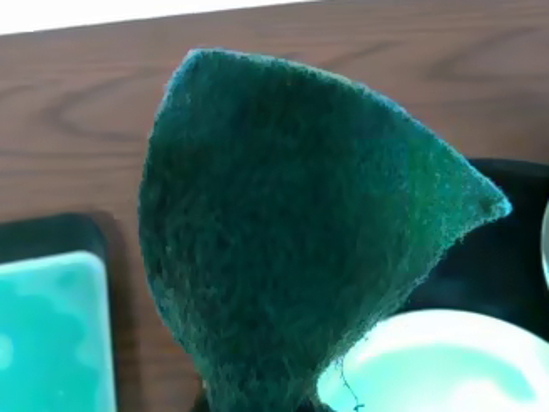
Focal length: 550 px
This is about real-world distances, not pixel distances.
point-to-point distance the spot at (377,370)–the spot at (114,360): 14.5cm
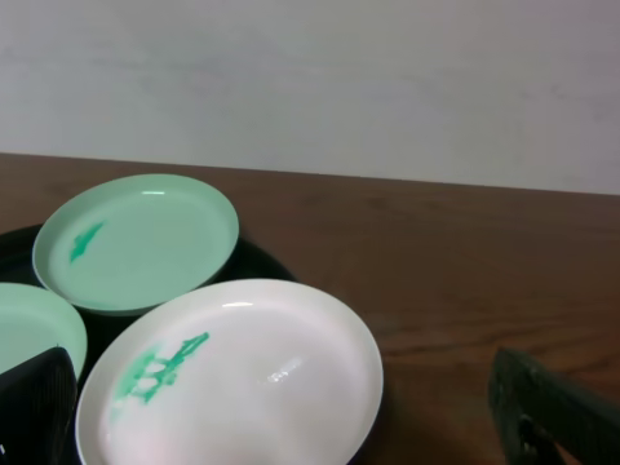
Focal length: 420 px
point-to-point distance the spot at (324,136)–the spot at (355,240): 18.4cm
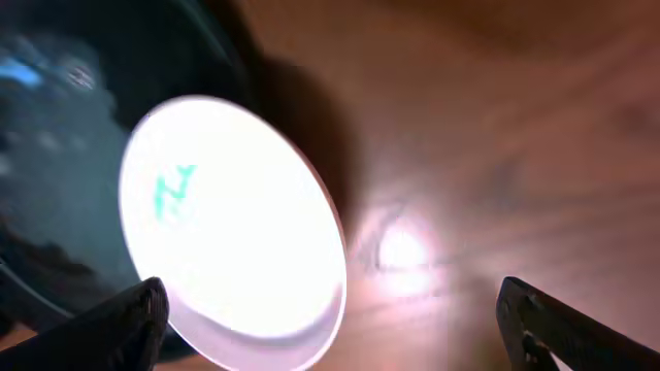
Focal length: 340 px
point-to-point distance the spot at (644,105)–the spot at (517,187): 7.0cm
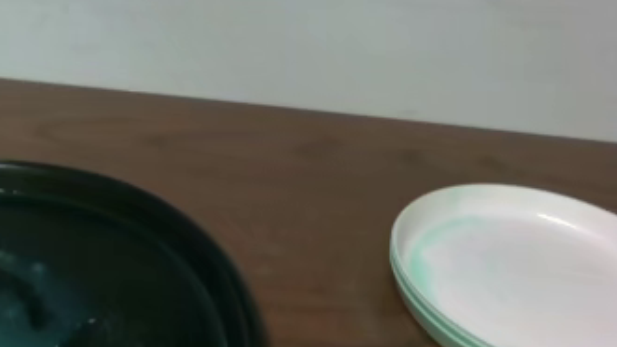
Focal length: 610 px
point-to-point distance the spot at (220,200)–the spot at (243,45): 19.8cm
